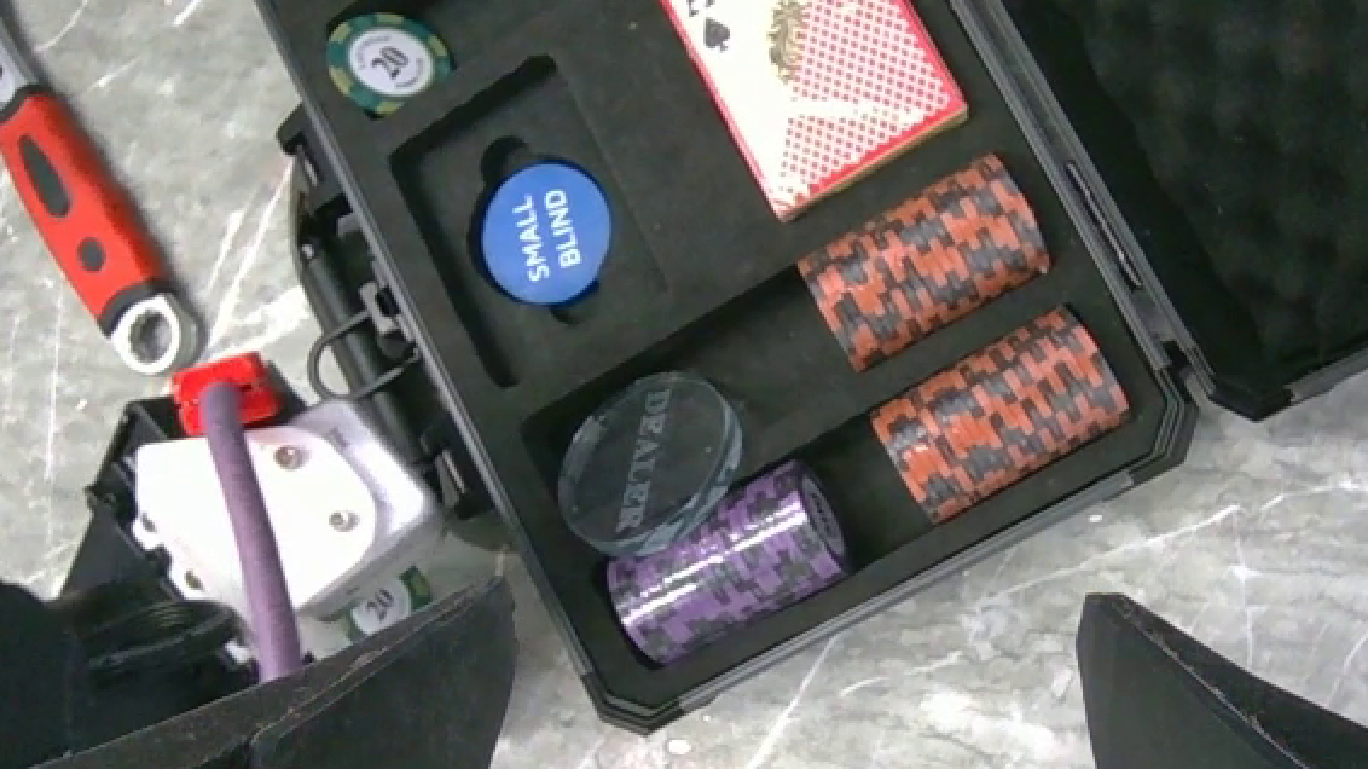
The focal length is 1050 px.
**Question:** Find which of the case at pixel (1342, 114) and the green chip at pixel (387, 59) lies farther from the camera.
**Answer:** The green chip is more distant.

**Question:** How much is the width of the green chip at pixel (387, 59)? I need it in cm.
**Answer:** Around 3.8 centimeters, I'd say.

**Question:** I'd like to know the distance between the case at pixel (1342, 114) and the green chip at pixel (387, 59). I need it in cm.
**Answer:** They're about 30.2 centimeters apart.

